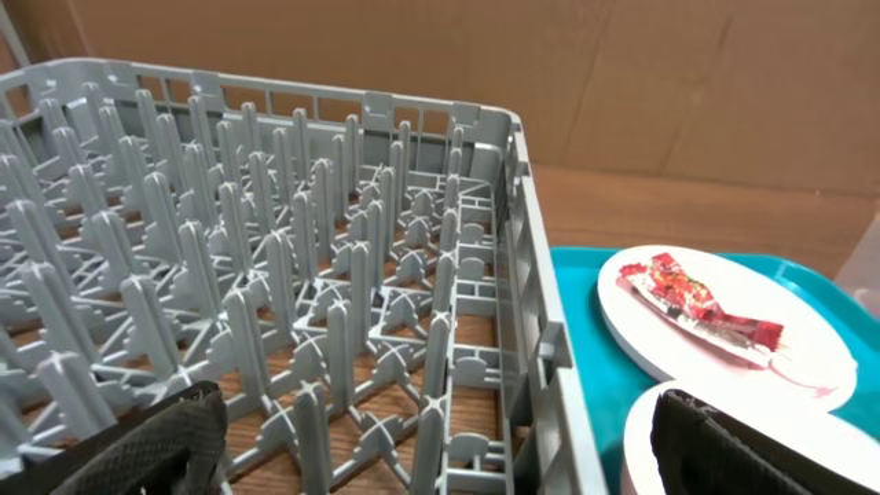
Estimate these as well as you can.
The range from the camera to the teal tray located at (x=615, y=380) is 32.0 cm.
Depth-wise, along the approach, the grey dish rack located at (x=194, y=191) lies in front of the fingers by 30.0 cm.
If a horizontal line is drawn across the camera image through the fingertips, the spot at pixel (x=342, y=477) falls below it.
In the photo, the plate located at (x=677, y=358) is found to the right of the gripper.
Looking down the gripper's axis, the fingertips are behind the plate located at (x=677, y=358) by 19.3 cm.
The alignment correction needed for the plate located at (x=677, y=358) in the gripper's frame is 17.7 cm right and 14.8 cm down.
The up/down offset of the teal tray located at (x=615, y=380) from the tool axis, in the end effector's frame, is 15.4 cm down.
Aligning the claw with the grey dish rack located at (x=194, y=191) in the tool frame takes 21.6 cm left and 5.4 cm down.
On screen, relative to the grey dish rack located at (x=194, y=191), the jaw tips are lower.
